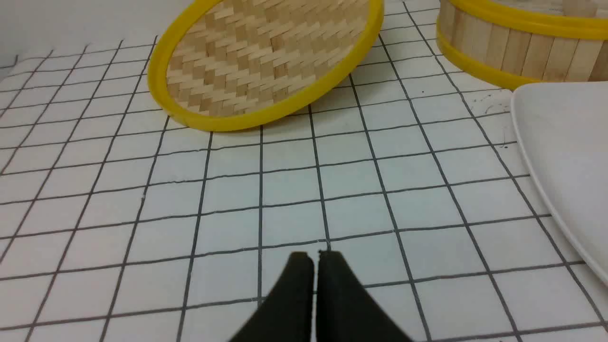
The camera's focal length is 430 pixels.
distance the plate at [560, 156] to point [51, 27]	575 mm
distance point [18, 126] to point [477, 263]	429 mm
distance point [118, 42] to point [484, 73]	434 mm
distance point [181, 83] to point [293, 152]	151 mm
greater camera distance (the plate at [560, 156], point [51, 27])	point [51, 27]
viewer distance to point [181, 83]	431 mm
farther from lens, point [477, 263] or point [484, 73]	point [484, 73]
